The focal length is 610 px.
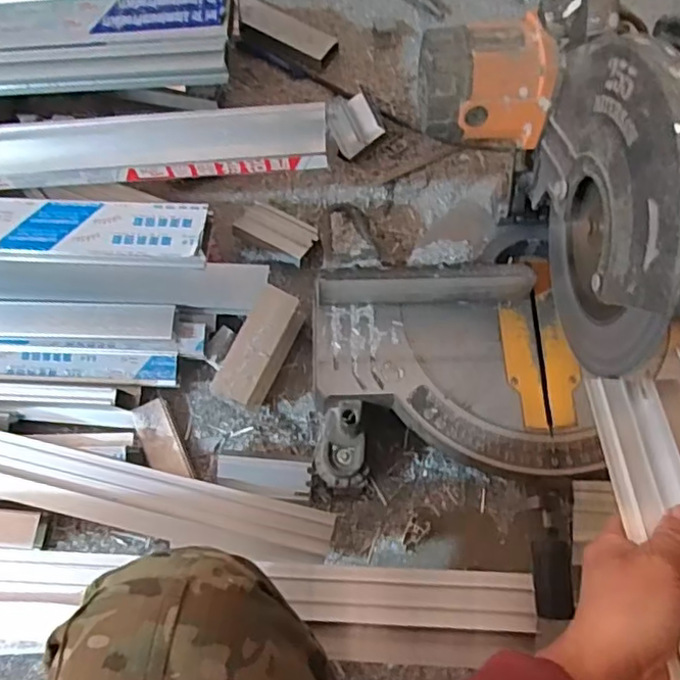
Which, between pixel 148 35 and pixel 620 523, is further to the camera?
pixel 148 35

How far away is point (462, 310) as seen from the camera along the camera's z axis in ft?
2.207

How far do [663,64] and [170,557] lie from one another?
0.422 meters

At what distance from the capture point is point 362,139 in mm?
865

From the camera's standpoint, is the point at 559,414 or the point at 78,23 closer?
the point at 559,414

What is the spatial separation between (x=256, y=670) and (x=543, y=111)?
50.7cm

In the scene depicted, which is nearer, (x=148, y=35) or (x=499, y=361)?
(x=499, y=361)

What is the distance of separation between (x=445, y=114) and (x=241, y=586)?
1.474ft

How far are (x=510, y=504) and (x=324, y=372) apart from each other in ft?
0.941

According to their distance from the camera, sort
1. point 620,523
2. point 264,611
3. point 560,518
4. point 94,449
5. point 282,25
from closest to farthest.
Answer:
point 264,611 < point 620,523 < point 560,518 < point 94,449 < point 282,25

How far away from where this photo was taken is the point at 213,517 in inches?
27.37

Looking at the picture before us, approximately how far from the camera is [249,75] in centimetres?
95.2

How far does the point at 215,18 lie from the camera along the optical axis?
71.0 cm

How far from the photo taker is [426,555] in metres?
0.724

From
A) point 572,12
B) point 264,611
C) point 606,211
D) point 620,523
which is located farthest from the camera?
point 572,12

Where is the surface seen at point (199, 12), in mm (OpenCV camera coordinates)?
(-165, -384, 714)

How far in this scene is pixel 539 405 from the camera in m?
0.636

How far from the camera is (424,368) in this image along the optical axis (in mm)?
651

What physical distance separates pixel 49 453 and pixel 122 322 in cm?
17.0

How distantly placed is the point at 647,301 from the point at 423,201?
50.8 centimetres

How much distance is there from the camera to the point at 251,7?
91.1 centimetres

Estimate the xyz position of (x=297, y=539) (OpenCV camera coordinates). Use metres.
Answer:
(-0.047, 0.223, 0.679)

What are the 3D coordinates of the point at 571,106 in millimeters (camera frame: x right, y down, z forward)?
(196, -198, 517)
